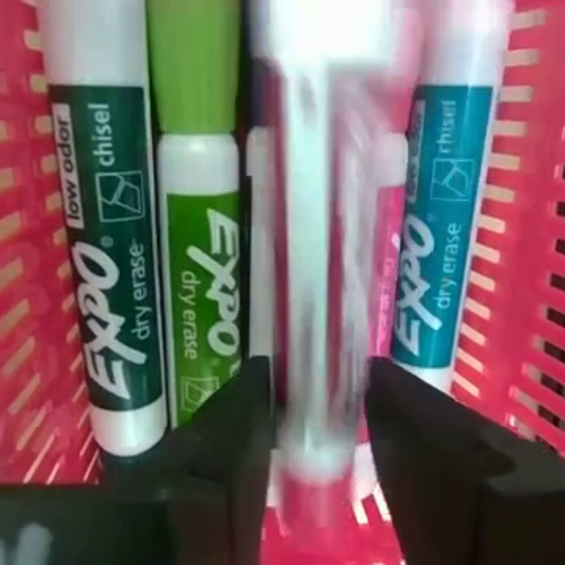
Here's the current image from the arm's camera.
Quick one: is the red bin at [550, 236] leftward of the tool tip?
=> No.
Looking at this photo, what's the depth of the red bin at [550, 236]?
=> Somewhere near 4.0 inches.
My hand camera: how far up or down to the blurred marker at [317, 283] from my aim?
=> Just 0.9 inches up.
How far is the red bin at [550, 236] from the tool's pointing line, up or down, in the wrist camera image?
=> Around 1.1 inches up, I think.
